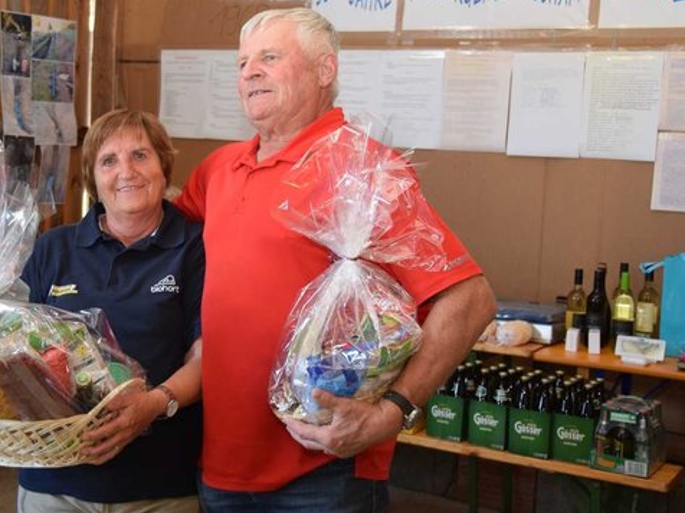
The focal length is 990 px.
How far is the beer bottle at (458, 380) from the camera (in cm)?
384.4
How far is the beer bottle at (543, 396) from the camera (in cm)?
373.0
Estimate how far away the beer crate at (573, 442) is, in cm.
362.7
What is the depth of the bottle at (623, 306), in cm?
386.3
